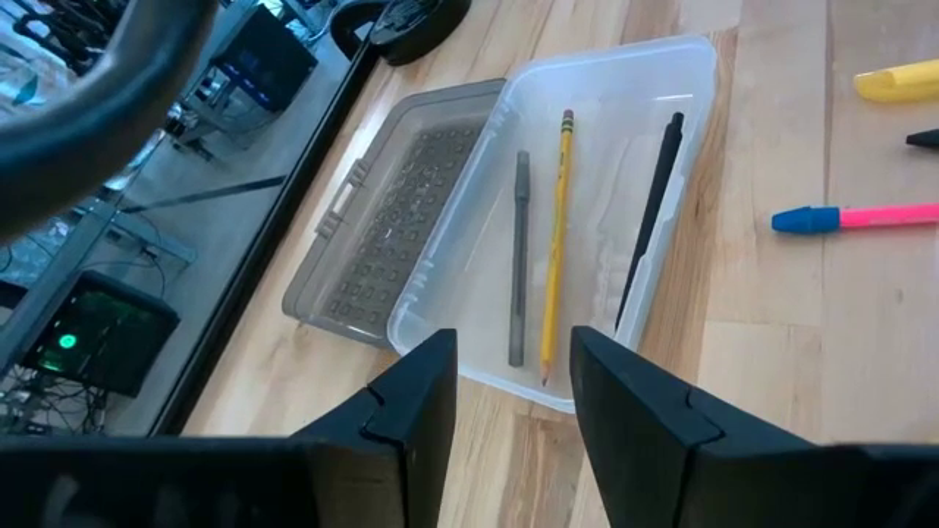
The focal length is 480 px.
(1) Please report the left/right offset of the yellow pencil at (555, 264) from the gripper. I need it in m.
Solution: Right 0.035 m
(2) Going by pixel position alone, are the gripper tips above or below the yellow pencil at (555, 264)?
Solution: Below
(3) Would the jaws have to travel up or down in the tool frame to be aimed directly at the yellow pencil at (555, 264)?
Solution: Down
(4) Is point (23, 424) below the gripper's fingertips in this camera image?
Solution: Yes
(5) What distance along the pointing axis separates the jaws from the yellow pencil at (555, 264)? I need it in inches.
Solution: 6.1 in
